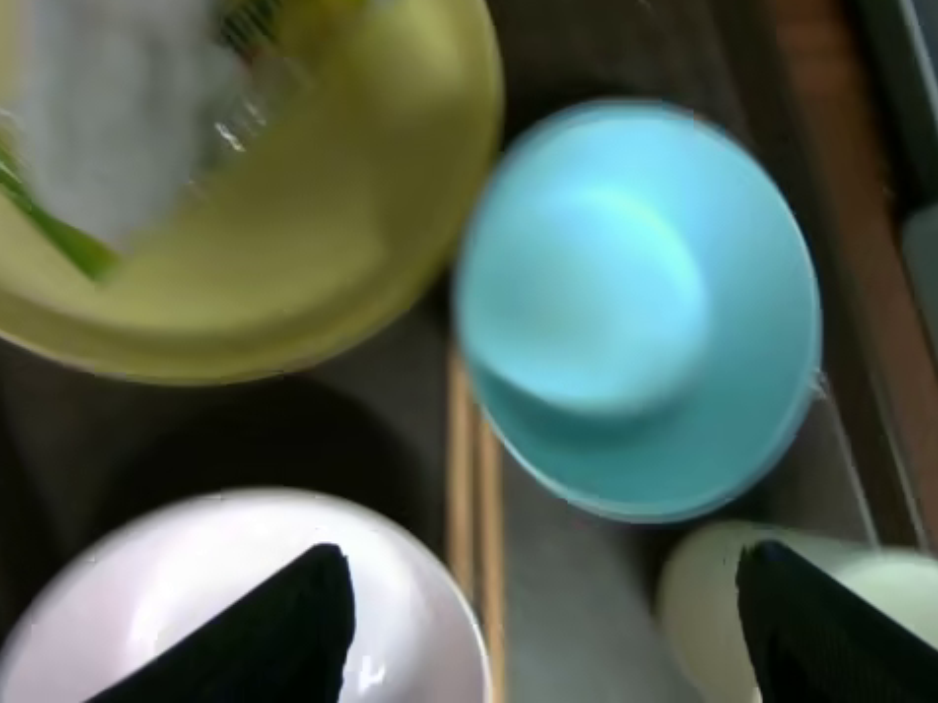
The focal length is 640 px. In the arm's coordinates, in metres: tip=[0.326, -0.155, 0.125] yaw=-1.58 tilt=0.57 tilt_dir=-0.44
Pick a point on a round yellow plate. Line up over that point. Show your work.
Round yellow plate: at (349, 239)
Where the gripper would land: (440, 469)
Offset right in the image ≈ -0.032 m
Offset up in the image ≈ 0.078 m
Image right, in the arm's axes = (cos(yaw), sin(yaw)) = (cos(-1.58), sin(-1.58)) = (-0.009, -1.000)
Image up, in the arm's axes = (-sin(yaw), cos(yaw)) = (1.000, -0.009)
Move = offset right × image right + offset up × image up = -0.032 × (-0.009, -1.000) + 0.078 × (1.000, -0.009) = (0.078, 0.031) m
Goal = tip + move = (0.326, -0.155) + (0.078, 0.031) = (0.404, -0.124) m
Distance to move = √(0.078² + 0.031²) = 0.084 m
Already lined up (within 0.02 m)? 0.084 ≥ 0.02, so no
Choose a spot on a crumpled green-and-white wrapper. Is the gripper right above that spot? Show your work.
Crumpled green-and-white wrapper: at (113, 123)
Where the gripper would land: (440, 469)
Offset right in the image ≈ -0.091 m
Offset up in the image ≈ 0.096 m
Image right, in the arm's axes = (cos(yaw), sin(yaw)) = (cos(-1.58), sin(-1.58)) = (-0.009, -1.000)
Image up, in the arm's axes = (-sin(yaw), cos(yaw)) = (1.000, -0.009)
Move = offset right × image right + offset up × image up = -0.091 × (-0.009, -1.000) + 0.096 × (1.000, -0.009) = (0.097, 0.090) m
Goal = tip + move = (0.326, -0.155) + (0.097, 0.090) = (0.423, -0.065) m
Distance to move = √(0.097² + 0.090²) = 0.132 m
Lined up (within 0.02 m)? 0.132 ≥ 0.02, so no
